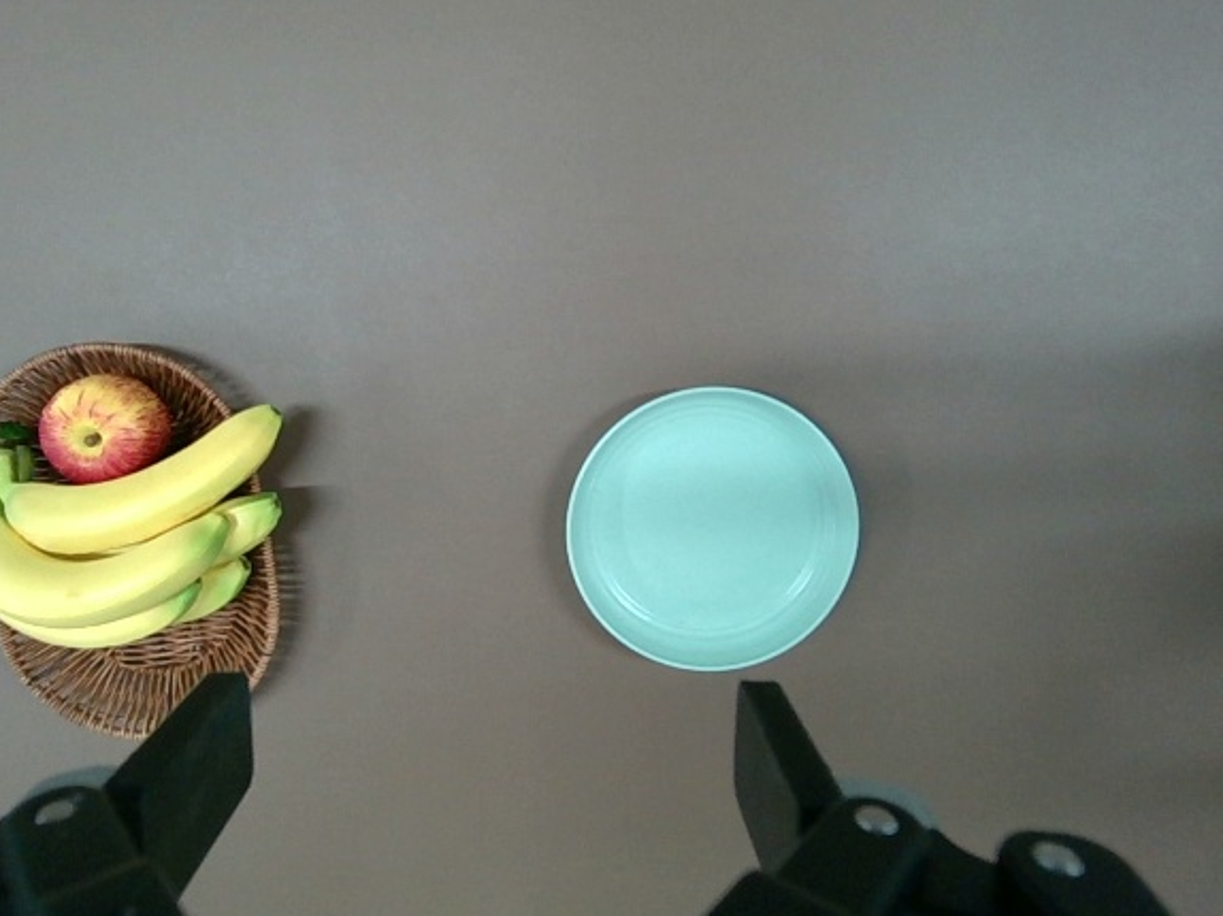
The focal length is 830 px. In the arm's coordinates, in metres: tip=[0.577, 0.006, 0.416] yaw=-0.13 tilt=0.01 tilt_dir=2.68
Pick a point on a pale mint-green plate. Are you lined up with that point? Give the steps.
Pale mint-green plate: pixel (714, 501)
Going straight down, the gripper lands at: (542, 452)
Error right in the image ~ 0.120 m
Error up in the image ~ -0.037 m
Image right, in the arm's axes = (cos(yaw), sin(yaw)) = (cos(-0.13), sin(-0.13)) = (0.992, -0.130)
Image up, in the arm's axes = (-sin(yaw), cos(yaw)) = (0.130, 0.992)
Move = error right * image right + error up * image up = 0.120 * (0.992, -0.130) + (-0.037) * (0.130, 0.992) = (0.114, -0.052) m
New position = tip + move = (0.577, 0.006) + (0.114, -0.052) = (0.691, -0.046) m
Length of the move = sqrt(0.114**2 + (-0.052)**2) = 0.125 m
Lined up (within 0.02 m)? 0.125 >= 0.02, so no
